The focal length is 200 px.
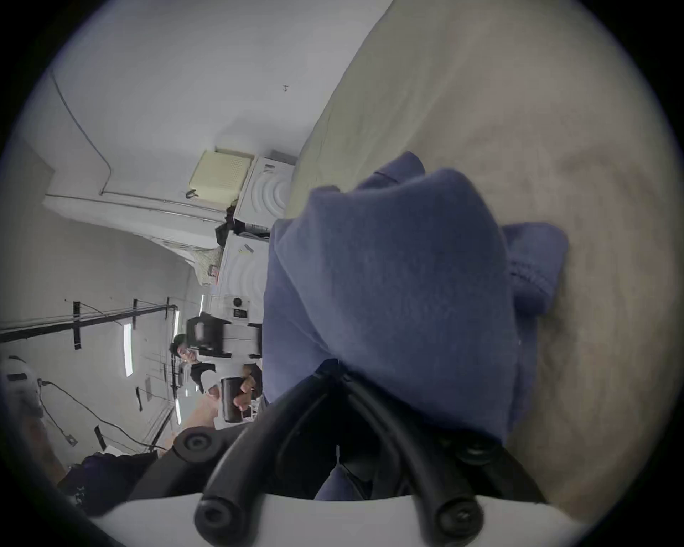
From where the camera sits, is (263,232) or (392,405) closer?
(392,405)

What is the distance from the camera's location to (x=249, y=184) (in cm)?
125.3

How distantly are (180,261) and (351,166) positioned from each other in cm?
853.6

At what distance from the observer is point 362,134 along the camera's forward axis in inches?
7.53

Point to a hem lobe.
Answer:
[532,266]

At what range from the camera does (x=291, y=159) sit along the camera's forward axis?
1500mm

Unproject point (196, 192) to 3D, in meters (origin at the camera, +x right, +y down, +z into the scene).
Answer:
(-1.200, -0.674, 1.304)

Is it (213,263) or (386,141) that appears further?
(213,263)

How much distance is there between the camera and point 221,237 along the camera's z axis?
129.1cm

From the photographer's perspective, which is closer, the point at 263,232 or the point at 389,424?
the point at 389,424

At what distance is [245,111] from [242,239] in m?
0.896

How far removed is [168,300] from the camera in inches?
226.47

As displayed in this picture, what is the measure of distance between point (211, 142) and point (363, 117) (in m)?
1.785

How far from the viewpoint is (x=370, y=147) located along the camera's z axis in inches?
6.63

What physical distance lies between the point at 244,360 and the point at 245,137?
1.646 m

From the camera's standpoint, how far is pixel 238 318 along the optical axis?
0.909 feet

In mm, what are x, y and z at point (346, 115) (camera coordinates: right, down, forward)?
(7, -274, 279)

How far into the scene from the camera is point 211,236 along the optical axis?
186.6 centimetres
